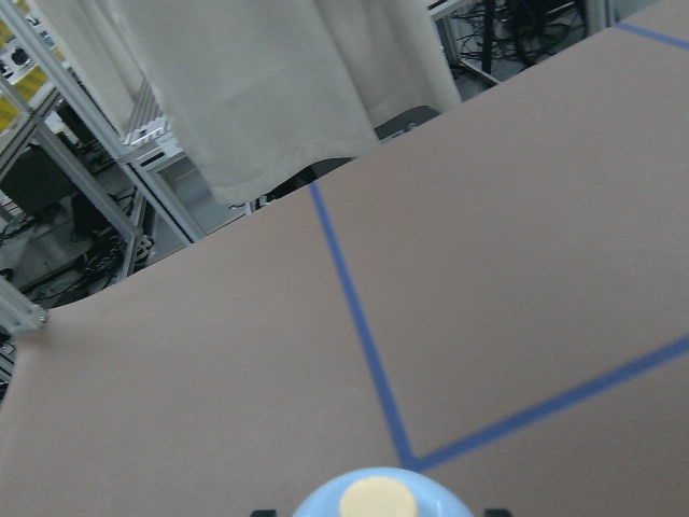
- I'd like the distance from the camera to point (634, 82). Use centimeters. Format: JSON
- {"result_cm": 49.9}
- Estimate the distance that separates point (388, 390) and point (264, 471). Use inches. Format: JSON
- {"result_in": 4.2}
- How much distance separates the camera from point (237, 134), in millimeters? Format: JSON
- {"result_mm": 1148}
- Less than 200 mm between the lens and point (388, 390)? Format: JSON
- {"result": false}
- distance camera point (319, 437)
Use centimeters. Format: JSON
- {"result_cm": 35.9}
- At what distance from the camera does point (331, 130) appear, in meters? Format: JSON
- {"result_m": 1.169}
